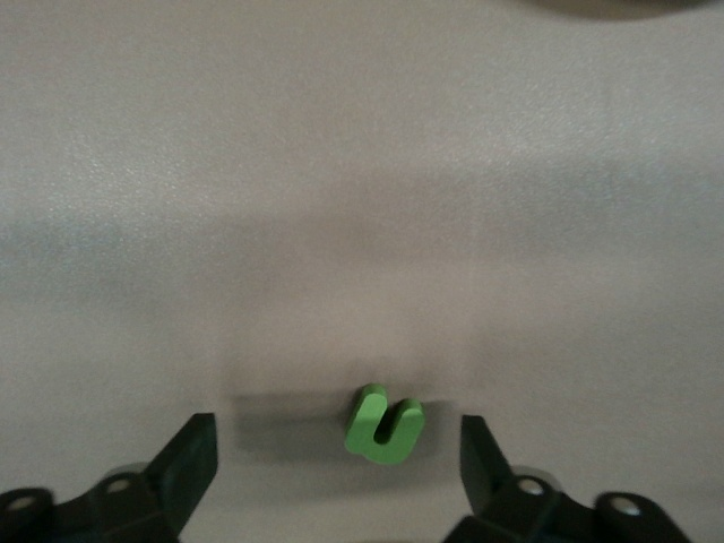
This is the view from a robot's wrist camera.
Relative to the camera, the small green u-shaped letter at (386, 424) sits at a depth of 6 inches.
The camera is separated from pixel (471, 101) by 6 inches.
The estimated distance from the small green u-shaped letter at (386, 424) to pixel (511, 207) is 3 inches.
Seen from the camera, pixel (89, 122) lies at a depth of 6 inches.
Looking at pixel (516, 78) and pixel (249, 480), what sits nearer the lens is pixel (516, 78).
